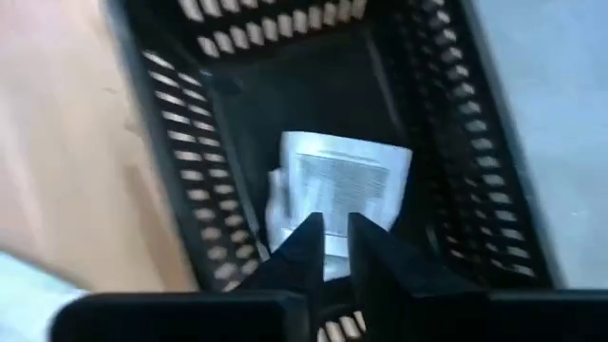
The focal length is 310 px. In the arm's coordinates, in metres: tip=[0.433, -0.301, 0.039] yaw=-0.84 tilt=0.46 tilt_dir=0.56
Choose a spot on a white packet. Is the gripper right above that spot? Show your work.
White packet: at (345, 185)
Where the gripper would land: (327, 218)
Offset right in the image ≈ 0.008 m
Offset up in the image ≈ 0.014 m
Image right, in the arm's axes = (cos(yaw), sin(yaw)) = (cos(-0.84), sin(-0.84)) = (0.667, -0.745)
Image up, in the arm's axes = (-sin(yaw), cos(yaw)) = (0.745, 0.667)
Move = offset right · image right + offset up · image up = 0.008 · (0.667, -0.745) + 0.014 · (0.745, 0.667) = (0.016, 0.003) m
Goal = tip + move = (0.433, -0.301) + (0.016, 0.003) = (0.449, -0.298) m
Distance to move = √(0.016² + 0.003²) = 0.016 m
Lined up (within 0.02 m)? 0.016 < 0.02, so yes
